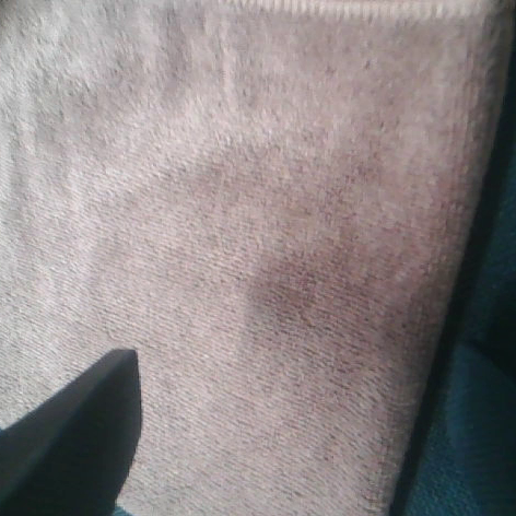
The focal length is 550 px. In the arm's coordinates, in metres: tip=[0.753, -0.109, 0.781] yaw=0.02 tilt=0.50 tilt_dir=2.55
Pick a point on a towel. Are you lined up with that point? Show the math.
Towel: at (227, 190)
Where the gripper would land: (321, 361)
Gap right in the picture ≈ -0.027 m
Gap up in the picture ≈ 0.043 m
Picture right, in the arm's axes = (cos(yaw), sin(yaw)) = (cos(0.02), sin(0.02)) = (1.000, 0.020)
Picture up, in the arm's axes = (-sin(yaw), cos(yaw)) = (-0.020, 1.000)
Move = gap right × picture right + gap up × picture up = -0.027 × (1.000, 0.020) + 0.043 × (-0.020, 1.000) = (-0.028, 0.042) m
Target = tip + move = (0.753, -0.109) + (-0.028, 0.042) = (0.725, -0.067) m
Distance to move = √((-0.028)² + 0.042²) = 0.050 m
Lined up (within 0.02 m)? 0.050 ≥ 0.02, so no
